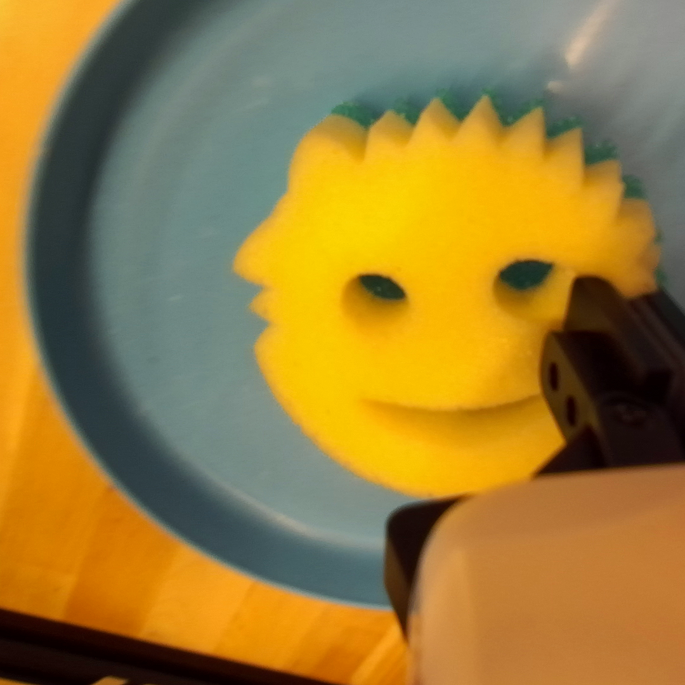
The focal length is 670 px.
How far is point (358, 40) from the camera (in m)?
0.173
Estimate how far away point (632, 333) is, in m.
0.126
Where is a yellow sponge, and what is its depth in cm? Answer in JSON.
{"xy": [441, 222], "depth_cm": 14.6}
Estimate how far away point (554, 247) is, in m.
0.146
